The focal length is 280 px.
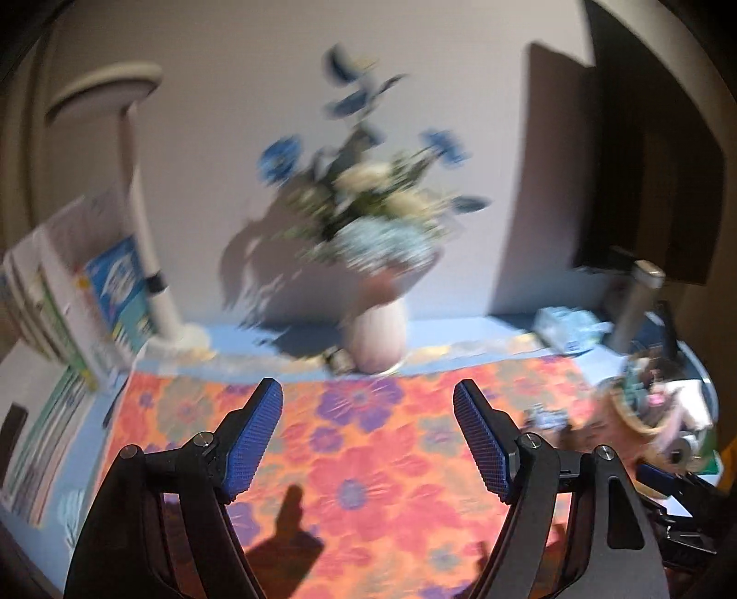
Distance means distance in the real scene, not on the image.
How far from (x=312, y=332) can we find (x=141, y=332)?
1.131ft

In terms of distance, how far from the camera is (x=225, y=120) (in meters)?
0.307

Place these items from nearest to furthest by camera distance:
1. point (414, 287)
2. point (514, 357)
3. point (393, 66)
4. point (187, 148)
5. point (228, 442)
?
point (228, 442), point (393, 66), point (187, 148), point (514, 357), point (414, 287)

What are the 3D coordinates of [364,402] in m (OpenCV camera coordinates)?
(-0.002, 0.124, 0.358)

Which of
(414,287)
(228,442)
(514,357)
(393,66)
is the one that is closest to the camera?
(228,442)

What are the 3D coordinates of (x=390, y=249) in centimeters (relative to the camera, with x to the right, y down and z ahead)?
(2.6, -6.3, 29.2)

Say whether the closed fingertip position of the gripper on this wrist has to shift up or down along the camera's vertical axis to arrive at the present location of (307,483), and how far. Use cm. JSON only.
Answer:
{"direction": "down", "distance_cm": 15.4}

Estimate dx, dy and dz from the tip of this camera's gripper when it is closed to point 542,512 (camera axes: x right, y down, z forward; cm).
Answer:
(4.1, 1.2, -8.8)

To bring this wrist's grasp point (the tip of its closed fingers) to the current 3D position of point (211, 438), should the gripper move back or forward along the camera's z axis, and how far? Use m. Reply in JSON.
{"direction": "back", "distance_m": 0.061}

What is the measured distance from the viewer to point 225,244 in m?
0.420

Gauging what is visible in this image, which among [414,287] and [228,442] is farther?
[414,287]

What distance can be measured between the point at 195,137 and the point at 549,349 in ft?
2.260

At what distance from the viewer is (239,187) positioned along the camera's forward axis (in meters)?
0.372

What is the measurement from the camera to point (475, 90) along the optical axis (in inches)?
12.21

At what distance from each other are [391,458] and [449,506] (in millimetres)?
88

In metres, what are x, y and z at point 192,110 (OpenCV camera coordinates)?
(-0.259, -0.296, 0.285)

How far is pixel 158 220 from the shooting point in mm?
371

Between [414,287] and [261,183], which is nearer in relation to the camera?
[261,183]

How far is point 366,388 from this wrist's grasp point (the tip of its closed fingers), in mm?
259

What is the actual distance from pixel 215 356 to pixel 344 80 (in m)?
0.460

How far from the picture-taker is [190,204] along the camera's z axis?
37.1cm

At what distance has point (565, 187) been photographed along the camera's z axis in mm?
399

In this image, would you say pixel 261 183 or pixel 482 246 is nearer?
pixel 261 183

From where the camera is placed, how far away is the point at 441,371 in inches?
15.92

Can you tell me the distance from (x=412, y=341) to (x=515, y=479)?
419 millimetres

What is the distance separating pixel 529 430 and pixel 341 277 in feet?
1.233

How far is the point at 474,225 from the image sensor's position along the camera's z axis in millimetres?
437
